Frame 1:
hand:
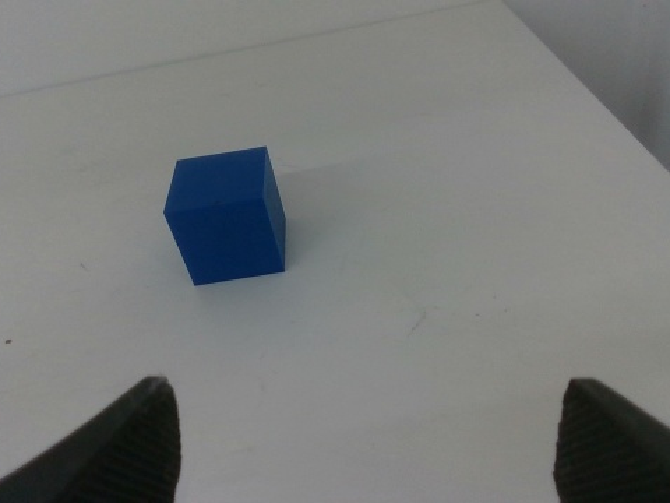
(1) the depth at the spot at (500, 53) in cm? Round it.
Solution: 52
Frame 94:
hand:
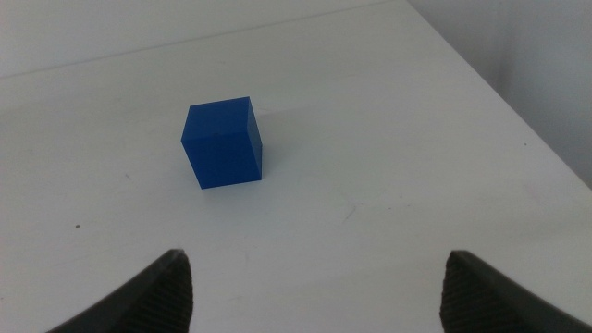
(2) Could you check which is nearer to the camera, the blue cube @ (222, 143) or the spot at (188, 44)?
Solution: blue cube @ (222, 143)
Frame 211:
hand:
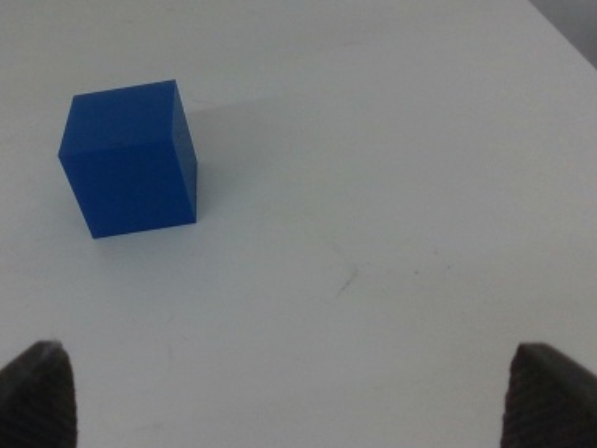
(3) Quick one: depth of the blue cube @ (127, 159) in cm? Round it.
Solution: 31
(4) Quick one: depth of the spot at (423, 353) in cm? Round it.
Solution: 27
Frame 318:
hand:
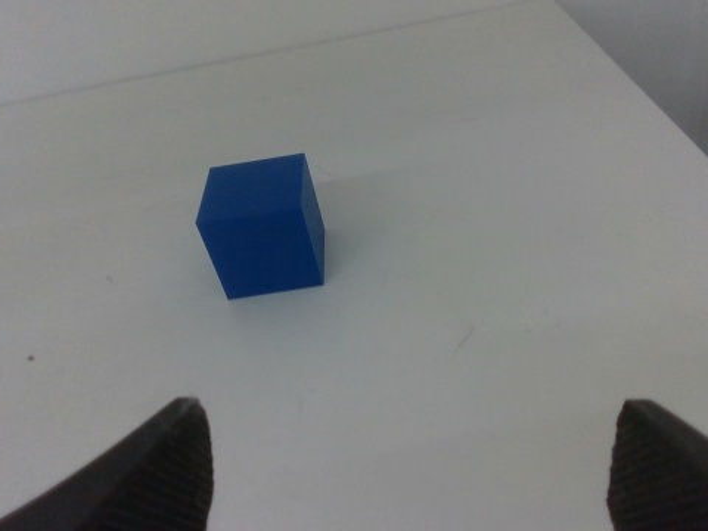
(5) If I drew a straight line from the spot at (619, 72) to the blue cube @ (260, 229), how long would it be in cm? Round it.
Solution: 30
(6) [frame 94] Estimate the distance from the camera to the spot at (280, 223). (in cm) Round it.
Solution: 30
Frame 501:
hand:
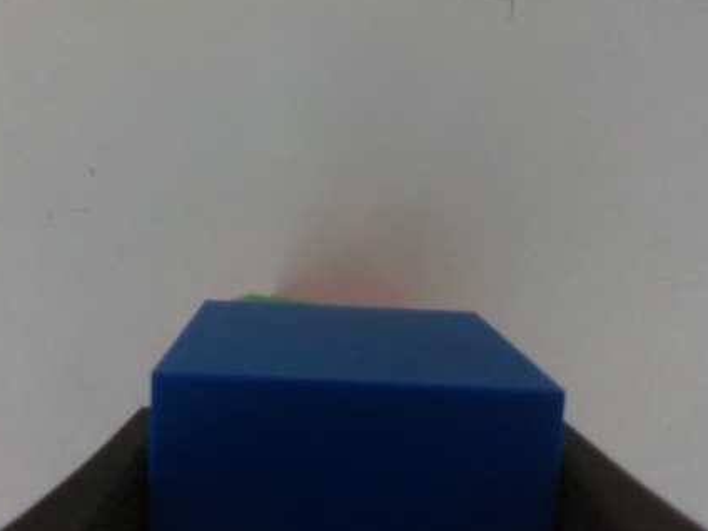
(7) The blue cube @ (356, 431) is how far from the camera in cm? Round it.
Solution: 10
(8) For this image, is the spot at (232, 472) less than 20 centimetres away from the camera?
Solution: Yes.
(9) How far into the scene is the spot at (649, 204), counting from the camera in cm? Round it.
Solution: 26
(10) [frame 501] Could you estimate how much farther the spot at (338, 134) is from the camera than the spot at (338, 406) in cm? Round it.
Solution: 15
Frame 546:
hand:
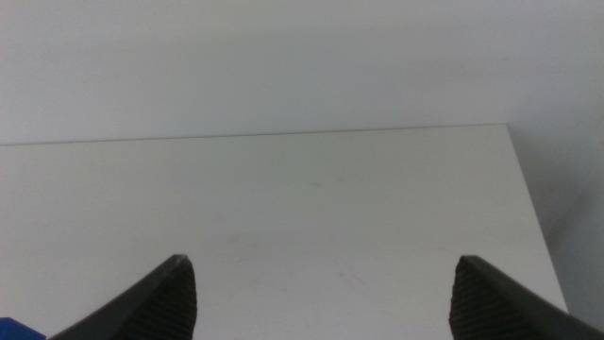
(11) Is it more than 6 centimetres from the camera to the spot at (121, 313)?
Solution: Yes.
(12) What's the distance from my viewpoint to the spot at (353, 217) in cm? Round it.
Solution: 53
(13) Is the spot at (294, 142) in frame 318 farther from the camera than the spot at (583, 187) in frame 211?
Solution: Yes.
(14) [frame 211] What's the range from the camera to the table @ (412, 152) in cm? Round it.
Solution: 37
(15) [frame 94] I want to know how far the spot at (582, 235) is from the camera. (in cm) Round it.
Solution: 25
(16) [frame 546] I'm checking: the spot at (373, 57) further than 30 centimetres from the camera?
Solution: Yes.
